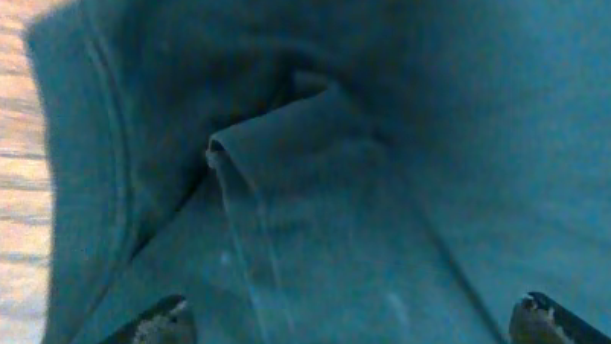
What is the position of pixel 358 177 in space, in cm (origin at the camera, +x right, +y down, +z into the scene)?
(1.7, 0.2, 15.7)

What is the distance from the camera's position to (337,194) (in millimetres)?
156

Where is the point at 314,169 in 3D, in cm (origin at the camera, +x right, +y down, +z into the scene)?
(0.3, -0.1, 15.4)

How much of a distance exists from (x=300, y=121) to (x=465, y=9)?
6.6 cm

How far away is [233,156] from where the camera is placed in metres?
0.149

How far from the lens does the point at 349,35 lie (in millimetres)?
154

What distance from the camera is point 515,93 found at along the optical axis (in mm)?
160

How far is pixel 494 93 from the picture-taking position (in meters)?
0.159

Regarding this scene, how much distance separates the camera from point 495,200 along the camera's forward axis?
0.160 meters

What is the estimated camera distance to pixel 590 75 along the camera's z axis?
16.3cm

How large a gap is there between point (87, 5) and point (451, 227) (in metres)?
0.129

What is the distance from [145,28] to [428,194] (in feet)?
0.327

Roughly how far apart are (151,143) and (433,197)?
0.088 m

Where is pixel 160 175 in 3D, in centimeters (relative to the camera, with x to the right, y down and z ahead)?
(-4.1, 0.1, 14.8)

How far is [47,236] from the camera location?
14.7 cm

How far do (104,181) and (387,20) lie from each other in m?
0.098

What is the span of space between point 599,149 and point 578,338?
0.113 meters

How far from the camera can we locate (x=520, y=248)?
16.1 cm
